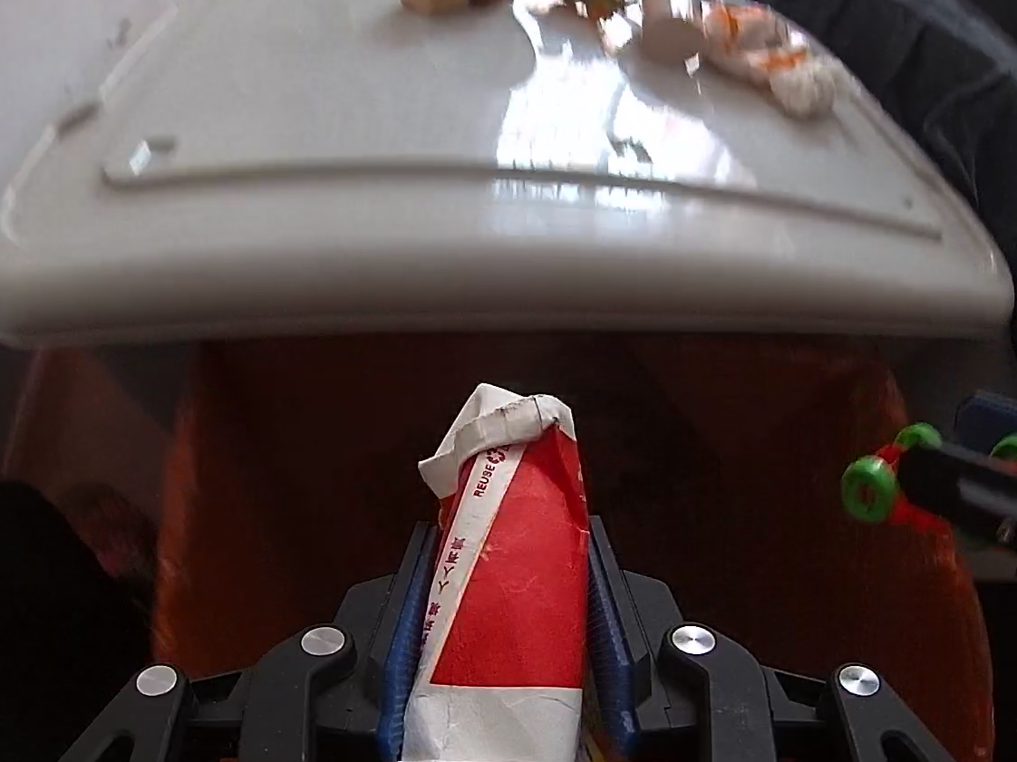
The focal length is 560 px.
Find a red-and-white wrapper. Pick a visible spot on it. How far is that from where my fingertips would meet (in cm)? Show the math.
Where the fingertips would meet: pixel (510, 549), depth ≈ 13.1 cm
Red-and-white wrapper: pixel (494, 708), depth ≈ 7.6 cm
Ahead = object depth − fingertip depth = 7.6 − 13.1 = -5.5 cm
Right of the fingertips ≈ -0.2 cm
Down from the fingertips ≈ 1.2 cm
Total distance = √(ahead² + right² + down²) = √((-5.5)² + (-0.2)² + 1.2²) = 5.6 cm
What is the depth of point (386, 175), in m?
0.209
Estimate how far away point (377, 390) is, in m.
0.249
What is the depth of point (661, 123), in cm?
27.1
